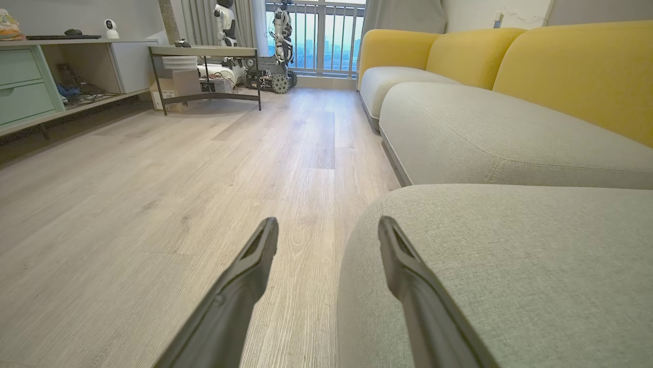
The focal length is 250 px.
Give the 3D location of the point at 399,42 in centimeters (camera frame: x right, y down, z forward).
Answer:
(69.3, -134.3, 239.0)

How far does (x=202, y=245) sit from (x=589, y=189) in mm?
850

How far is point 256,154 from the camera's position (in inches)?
52.79

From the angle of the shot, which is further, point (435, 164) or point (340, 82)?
point (340, 82)

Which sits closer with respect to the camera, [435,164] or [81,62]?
[435,164]

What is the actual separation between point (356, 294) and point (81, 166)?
4.820ft

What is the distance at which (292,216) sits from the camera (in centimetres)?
87.4

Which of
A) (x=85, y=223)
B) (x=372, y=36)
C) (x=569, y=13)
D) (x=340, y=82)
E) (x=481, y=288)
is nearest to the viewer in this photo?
(x=481, y=288)

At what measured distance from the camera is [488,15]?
195.8 cm

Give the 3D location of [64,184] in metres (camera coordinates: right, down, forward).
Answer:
(-1.074, -0.001, 1.012)

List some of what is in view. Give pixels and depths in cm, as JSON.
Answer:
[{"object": "low table", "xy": [204, 51], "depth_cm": 173.4}]

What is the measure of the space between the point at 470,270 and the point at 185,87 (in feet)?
7.696

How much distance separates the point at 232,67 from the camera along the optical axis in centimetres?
298.8

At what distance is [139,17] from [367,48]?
210.3 cm

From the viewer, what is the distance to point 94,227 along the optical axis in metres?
0.787

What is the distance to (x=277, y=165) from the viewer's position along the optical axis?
1224 millimetres

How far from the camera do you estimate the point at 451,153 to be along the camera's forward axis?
2.042 ft

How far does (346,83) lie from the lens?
131.45 inches
